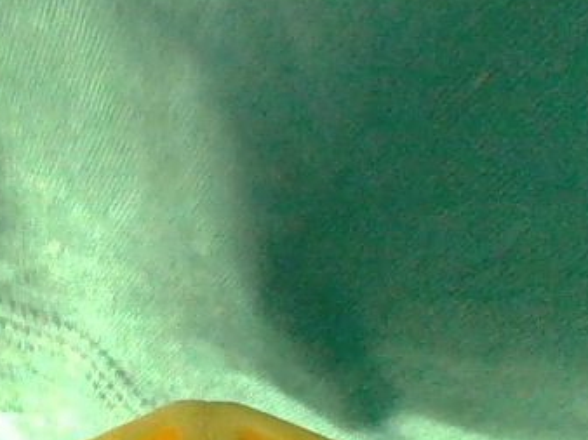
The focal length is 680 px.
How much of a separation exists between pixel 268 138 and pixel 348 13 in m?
0.018

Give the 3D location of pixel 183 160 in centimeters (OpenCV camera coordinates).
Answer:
(-1.5, -0.8, 8.9)

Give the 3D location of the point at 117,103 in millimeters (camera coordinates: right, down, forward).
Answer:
(-23, -15, 86)

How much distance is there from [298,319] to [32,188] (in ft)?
0.140

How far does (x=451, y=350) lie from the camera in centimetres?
9.3

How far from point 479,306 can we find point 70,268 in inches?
2.34

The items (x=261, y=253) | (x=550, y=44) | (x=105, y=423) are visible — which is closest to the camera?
(x=550, y=44)

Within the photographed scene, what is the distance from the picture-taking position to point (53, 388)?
11.9 cm

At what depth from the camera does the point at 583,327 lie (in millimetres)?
87

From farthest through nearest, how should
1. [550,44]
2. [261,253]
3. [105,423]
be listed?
[105,423] > [261,253] > [550,44]

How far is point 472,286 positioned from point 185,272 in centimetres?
4.0

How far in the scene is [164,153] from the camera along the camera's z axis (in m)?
0.089

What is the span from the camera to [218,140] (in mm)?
86

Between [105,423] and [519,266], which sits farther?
[105,423]

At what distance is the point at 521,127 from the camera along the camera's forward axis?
74 mm

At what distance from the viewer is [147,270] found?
0.101 m

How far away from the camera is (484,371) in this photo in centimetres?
9.4

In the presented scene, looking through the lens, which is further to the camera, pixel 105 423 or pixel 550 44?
pixel 105 423

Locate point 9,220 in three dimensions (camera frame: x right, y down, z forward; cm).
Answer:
(-4.4, 0.0, 10.0)

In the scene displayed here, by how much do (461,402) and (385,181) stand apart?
1.47 inches

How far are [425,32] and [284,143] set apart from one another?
0.021m

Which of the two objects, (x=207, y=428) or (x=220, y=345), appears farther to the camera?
(x=220, y=345)

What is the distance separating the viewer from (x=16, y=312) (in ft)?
0.360
